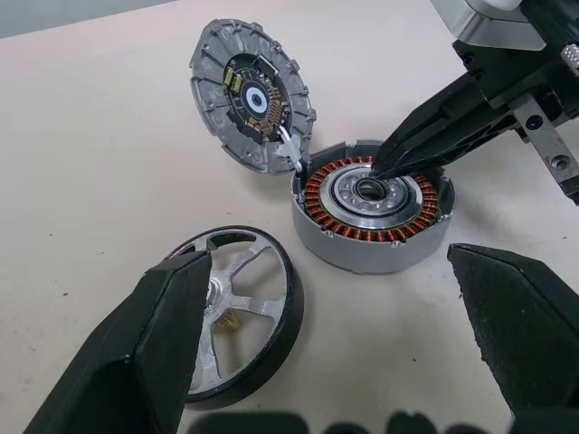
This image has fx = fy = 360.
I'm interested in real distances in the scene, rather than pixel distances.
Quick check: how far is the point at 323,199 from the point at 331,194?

0.006 meters

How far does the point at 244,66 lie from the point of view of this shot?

0.204 meters

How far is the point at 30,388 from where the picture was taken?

0.153 meters

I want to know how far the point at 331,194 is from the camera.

0.205 meters

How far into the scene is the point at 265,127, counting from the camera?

0.207 meters

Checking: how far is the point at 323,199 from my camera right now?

0.203 meters

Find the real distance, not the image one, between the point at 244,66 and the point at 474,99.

0.123 meters

